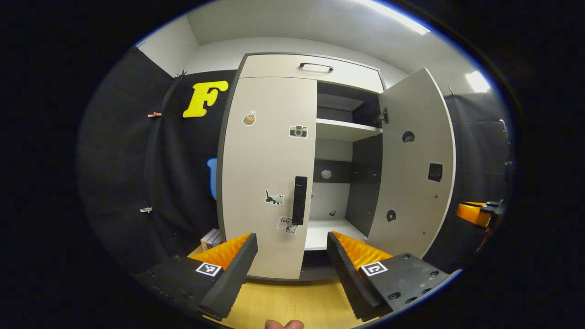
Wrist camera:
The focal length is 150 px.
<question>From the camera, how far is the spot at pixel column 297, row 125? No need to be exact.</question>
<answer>15 in.</answer>
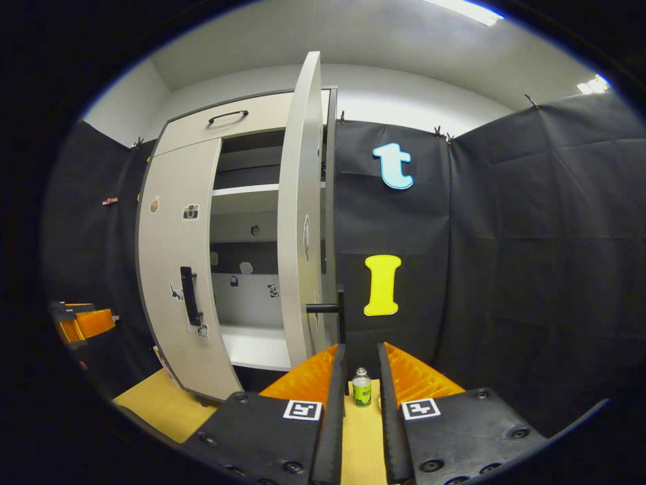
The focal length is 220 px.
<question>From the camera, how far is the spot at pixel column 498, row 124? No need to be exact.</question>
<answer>23 in.</answer>
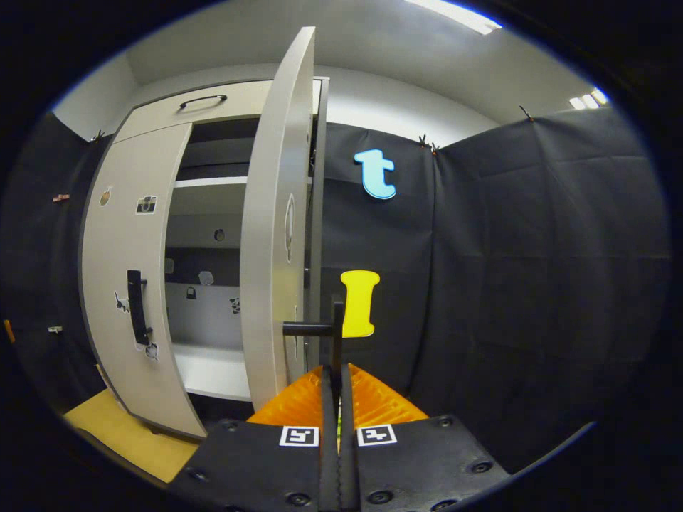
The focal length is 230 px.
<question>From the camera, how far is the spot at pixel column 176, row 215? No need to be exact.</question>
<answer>23 in.</answer>
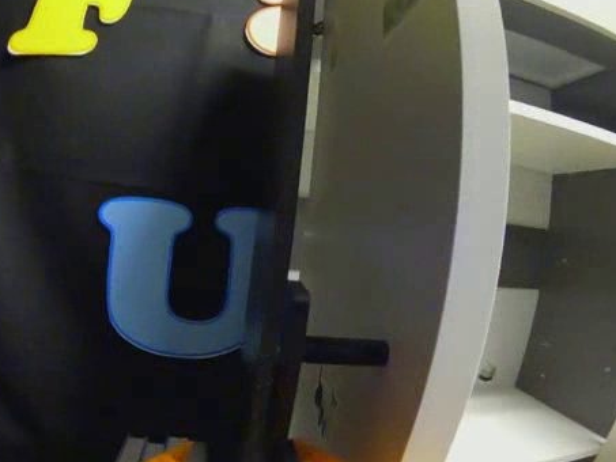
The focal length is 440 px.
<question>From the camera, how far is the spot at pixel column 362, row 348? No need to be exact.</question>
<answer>5 in.</answer>
